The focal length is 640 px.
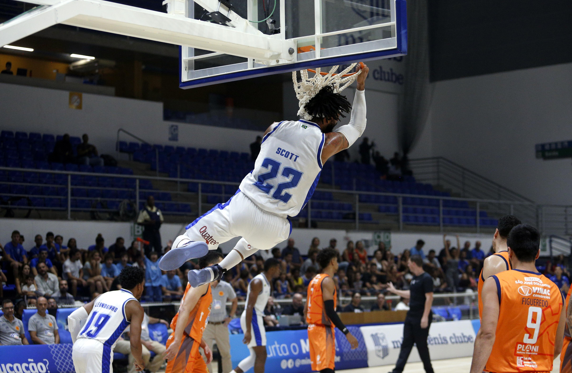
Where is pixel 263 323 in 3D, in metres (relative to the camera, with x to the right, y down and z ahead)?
(-0.38, 2.32, 10.88)

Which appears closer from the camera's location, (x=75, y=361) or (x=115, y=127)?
(x=75, y=361)

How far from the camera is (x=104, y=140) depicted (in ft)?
61.3

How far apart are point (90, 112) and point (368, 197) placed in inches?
359

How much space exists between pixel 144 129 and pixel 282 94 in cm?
653

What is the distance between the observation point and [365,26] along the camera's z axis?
472cm

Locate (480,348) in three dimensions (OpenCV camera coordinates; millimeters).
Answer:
(1262, 1054, 4164)

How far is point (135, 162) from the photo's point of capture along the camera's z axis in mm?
18456

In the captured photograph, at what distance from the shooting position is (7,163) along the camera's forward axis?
15.2 m

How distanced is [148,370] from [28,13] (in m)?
7.35

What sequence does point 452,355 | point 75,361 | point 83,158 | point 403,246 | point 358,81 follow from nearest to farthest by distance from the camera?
point 358,81 < point 75,361 < point 452,355 < point 83,158 < point 403,246

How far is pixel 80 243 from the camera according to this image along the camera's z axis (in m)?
14.0

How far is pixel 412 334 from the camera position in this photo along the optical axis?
9664 mm

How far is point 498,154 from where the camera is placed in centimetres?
2592

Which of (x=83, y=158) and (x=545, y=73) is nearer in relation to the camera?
(x=83, y=158)

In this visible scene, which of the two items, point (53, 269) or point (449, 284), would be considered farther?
point (449, 284)

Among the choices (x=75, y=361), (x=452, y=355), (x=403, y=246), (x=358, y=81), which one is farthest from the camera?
(x=403, y=246)

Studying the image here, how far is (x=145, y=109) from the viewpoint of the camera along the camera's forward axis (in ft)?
65.4

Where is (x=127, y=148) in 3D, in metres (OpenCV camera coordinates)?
(-4.63, -1.12, 18.78)

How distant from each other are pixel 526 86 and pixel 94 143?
54.2 feet

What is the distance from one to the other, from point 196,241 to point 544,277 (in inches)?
96.9

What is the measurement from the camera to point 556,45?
76.8 ft

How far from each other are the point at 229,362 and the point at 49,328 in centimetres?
279
